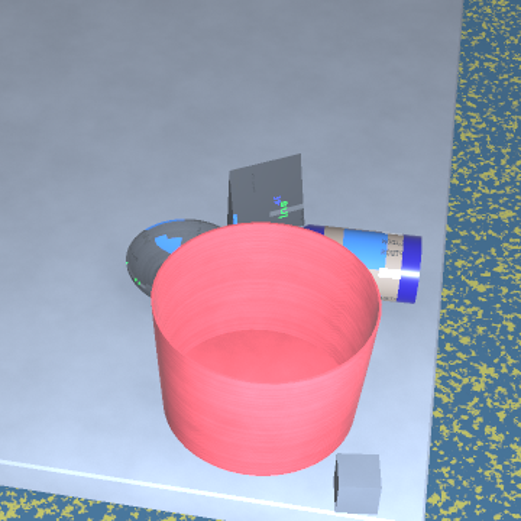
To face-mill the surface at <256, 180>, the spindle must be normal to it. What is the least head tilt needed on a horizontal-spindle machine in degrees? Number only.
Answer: 16
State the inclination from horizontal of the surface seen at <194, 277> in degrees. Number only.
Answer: 86
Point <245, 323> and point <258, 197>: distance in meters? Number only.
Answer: 0.13
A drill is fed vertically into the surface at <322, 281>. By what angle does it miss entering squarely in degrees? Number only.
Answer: 86
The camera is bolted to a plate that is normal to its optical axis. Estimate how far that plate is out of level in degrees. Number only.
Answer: 47
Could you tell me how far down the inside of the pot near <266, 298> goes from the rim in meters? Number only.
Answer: 0.11
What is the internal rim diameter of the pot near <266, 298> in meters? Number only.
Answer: 0.16
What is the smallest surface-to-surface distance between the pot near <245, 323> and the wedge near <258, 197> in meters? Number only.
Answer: 0.10
